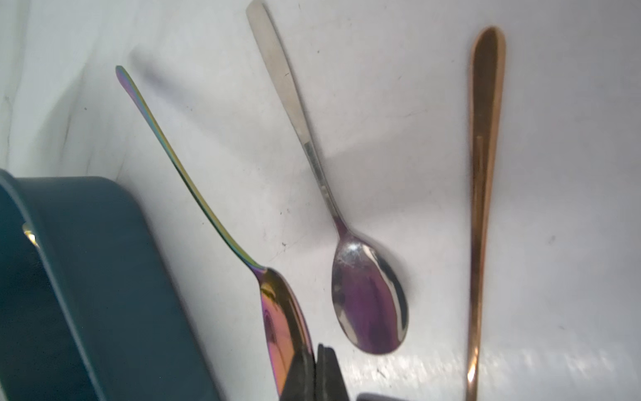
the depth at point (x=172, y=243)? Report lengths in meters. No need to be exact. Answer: 0.20 meters.
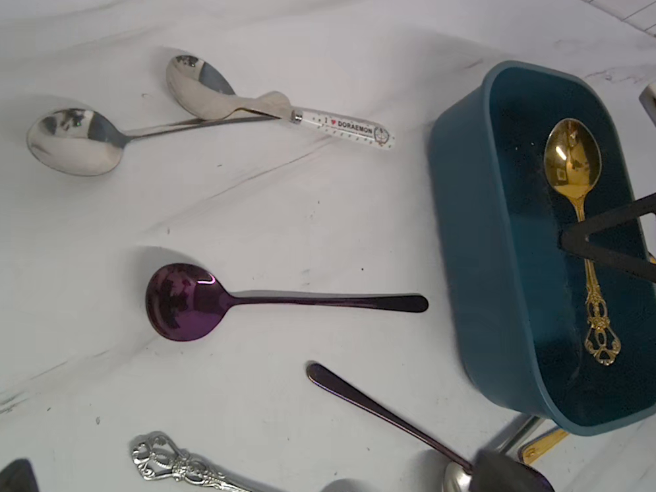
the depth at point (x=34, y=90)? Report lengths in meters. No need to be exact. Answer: 0.21 meters.
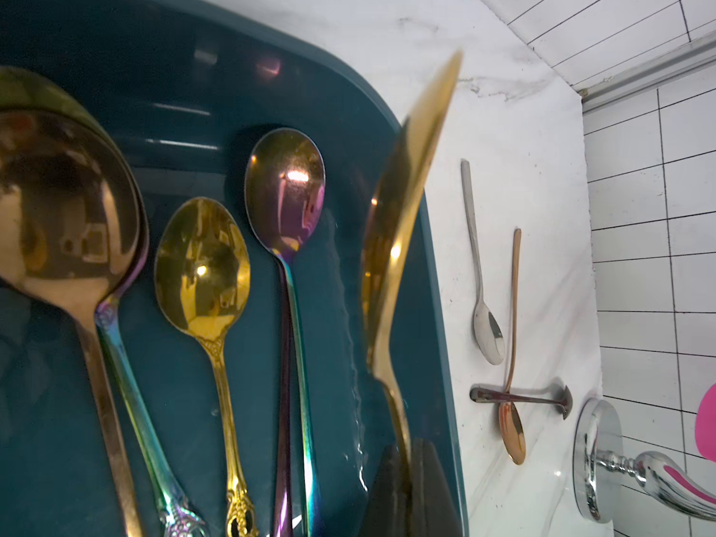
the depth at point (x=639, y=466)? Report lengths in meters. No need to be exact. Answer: 0.36 meters.
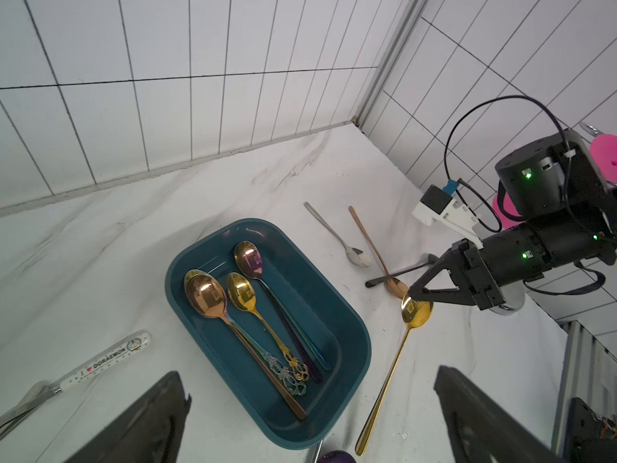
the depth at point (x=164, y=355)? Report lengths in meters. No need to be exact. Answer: 0.30 meters.
